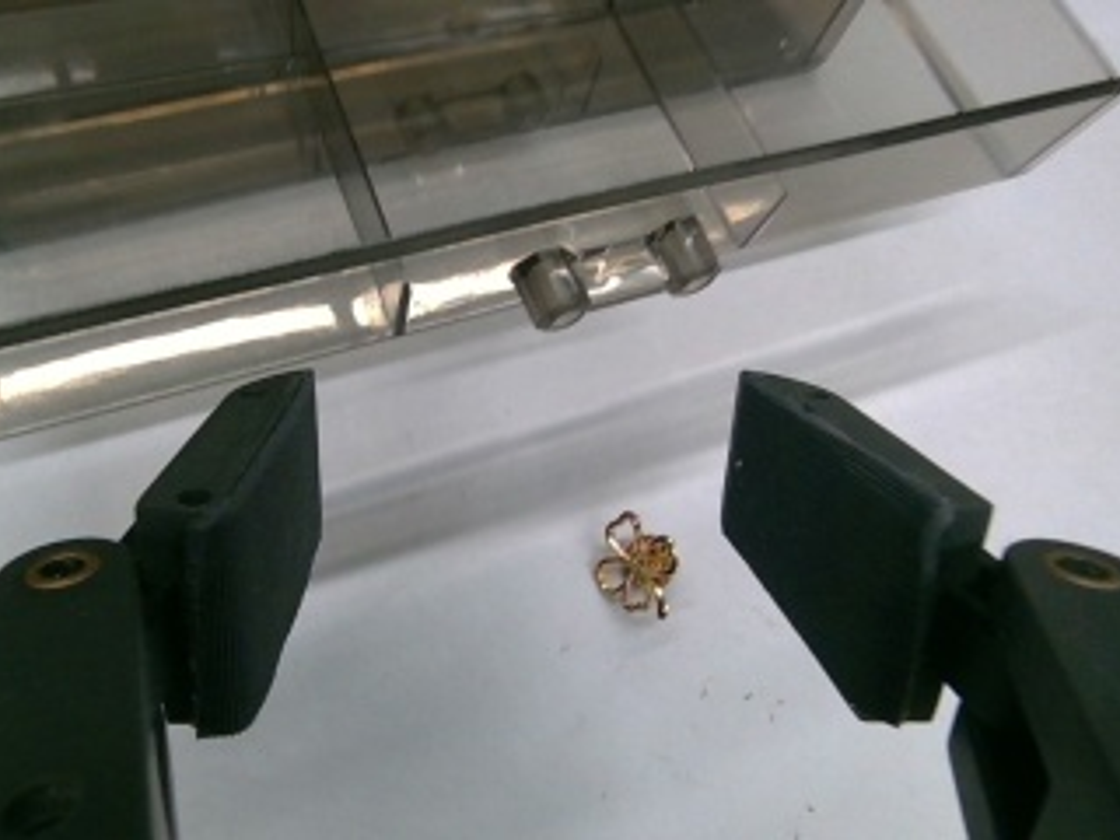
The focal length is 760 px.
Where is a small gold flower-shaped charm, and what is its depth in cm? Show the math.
Position in the image: (635, 568)
Endpoints: (607, 556), (672, 571)
Size in pixels = sqrt((672 - 607)**2 + (571 - 556)**2) = 67 px
Real size ~ 1.3 cm
Depth = focal length * real size / size in pixels = 760 * 1.3 / 67 = 14.7 cm
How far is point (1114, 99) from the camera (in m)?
0.147
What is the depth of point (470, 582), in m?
0.152
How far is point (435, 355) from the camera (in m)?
0.172
